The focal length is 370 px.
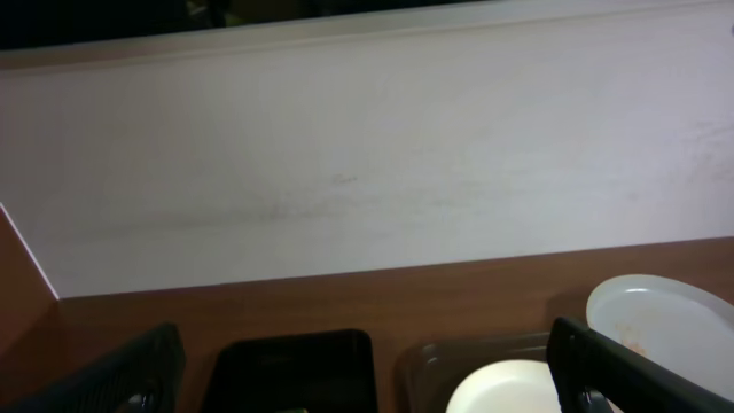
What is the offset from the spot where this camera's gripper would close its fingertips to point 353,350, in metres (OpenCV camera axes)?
(-0.017, 0.147, 0.375)

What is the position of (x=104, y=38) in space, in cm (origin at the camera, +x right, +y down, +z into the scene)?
(-35.0, -22.5, 49.0)

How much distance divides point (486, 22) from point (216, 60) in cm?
35.2

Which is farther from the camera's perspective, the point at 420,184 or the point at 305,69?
the point at 420,184

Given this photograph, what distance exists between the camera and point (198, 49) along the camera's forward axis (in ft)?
1.575

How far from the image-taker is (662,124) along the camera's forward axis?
1.744 ft

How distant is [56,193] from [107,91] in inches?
7.84

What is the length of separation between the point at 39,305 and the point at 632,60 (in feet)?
3.262

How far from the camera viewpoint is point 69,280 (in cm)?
65.0

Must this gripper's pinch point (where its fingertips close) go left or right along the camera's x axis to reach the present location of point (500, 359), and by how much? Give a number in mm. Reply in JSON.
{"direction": "right", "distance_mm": 162}

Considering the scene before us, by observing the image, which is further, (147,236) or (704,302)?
(147,236)

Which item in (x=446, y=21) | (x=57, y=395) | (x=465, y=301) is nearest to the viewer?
(x=57, y=395)

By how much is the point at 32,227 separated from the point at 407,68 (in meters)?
0.645

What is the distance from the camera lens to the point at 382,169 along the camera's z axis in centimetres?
55.9

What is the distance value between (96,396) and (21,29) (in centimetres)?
64.6

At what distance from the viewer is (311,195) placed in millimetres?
579

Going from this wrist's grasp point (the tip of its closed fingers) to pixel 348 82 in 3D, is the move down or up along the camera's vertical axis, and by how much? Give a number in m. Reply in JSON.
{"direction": "up", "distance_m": 0.202}

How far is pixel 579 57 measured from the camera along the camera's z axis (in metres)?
0.488

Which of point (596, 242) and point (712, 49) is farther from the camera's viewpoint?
point (596, 242)

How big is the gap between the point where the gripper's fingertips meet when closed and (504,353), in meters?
0.426

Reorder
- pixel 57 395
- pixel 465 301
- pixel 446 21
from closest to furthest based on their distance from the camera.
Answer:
pixel 57 395 → pixel 446 21 → pixel 465 301

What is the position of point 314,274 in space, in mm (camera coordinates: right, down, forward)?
(-93, 117, 651)

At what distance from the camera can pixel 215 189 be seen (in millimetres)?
572

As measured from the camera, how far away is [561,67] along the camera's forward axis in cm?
49.4

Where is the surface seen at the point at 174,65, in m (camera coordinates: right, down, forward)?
(-0.255, -0.187, 0.489)

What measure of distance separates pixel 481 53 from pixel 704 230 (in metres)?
0.501

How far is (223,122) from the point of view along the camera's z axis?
1.718 feet
